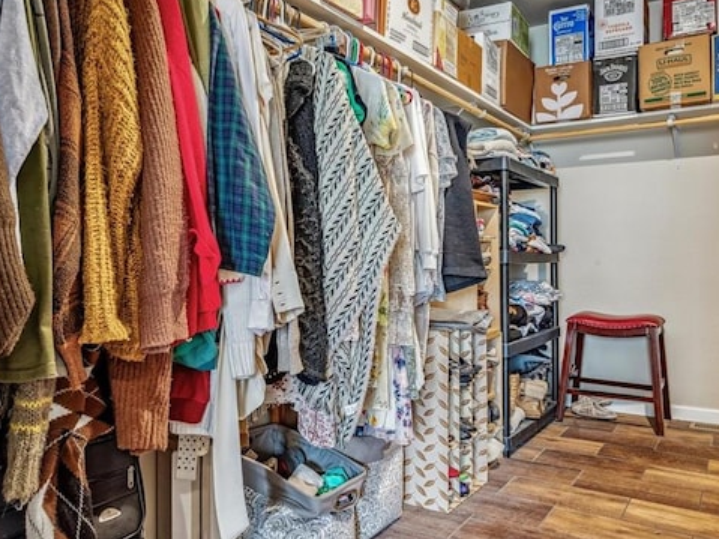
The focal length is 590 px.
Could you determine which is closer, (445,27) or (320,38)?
(320,38)

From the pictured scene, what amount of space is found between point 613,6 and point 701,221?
126cm

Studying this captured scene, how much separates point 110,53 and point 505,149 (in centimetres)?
205

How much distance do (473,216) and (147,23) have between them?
1.28 m

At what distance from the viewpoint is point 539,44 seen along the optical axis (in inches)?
143

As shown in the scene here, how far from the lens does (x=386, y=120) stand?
5.08ft

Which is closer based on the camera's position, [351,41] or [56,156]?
[56,156]

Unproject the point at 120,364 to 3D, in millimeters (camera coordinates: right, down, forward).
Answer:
(-440, 174, 1098)

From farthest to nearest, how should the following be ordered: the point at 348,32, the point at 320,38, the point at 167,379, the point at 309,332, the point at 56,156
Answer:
1. the point at 348,32
2. the point at 320,38
3. the point at 309,332
4. the point at 167,379
5. the point at 56,156

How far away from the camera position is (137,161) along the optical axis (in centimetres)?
97

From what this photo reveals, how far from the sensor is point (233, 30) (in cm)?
123

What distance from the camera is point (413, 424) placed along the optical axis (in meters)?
2.17

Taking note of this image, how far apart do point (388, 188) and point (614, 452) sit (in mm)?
1854

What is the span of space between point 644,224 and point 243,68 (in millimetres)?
2849

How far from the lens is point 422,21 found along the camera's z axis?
2321mm

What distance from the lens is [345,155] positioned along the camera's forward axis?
1.43m

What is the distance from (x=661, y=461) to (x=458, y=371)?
119 cm

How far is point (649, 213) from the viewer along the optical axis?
3355mm

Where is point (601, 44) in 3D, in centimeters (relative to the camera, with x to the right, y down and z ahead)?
(132, -123, 320)

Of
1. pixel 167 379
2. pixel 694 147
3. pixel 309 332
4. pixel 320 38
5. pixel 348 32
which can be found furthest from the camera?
pixel 694 147

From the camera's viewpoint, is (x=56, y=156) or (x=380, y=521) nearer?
(x=56, y=156)

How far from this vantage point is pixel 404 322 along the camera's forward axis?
1692mm

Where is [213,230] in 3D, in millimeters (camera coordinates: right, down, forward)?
(-276, -74, 1123)
